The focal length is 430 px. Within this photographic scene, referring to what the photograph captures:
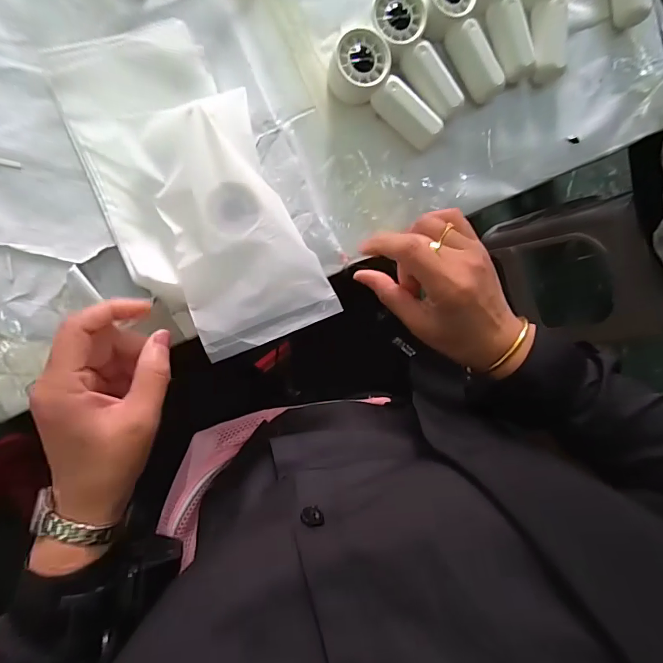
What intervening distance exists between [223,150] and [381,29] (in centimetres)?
16.3

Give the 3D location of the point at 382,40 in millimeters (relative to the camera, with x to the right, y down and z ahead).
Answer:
(41, -236, 345)

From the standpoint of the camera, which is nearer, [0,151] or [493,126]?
[0,151]

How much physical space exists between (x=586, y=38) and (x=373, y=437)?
1.416 feet

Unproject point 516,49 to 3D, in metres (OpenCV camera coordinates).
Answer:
(0.161, -0.246, 0.370)

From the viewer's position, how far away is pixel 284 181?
362 millimetres

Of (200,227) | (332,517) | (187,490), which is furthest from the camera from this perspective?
(187,490)

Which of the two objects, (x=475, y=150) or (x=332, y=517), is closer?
(x=332, y=517)

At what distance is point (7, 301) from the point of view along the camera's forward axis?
13.05 inches

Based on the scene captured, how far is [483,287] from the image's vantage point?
1.032 feet

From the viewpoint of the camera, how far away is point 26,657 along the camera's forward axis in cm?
26.3

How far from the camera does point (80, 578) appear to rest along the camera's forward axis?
0.279 metres

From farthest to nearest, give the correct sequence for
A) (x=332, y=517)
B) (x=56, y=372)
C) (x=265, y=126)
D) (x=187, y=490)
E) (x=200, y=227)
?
1. (x=187, y=490)
2. (x=265, y=126)
3. (x=200, y=227)
4. (x=56, y=372)
5. (x=332, y=517)

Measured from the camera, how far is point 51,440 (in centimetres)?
26.1

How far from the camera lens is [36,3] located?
328 mm

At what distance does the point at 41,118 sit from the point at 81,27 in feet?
0.257

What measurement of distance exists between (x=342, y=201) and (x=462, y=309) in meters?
0.146

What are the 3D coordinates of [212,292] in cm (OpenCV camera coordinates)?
(-8.9, -3.0, 31.9)

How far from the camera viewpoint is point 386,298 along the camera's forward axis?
34.6cm

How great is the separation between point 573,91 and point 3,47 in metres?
0.491

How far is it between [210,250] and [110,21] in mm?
203

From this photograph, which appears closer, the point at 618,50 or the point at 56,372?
the point at 56,372

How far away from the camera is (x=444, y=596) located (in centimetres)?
15.9
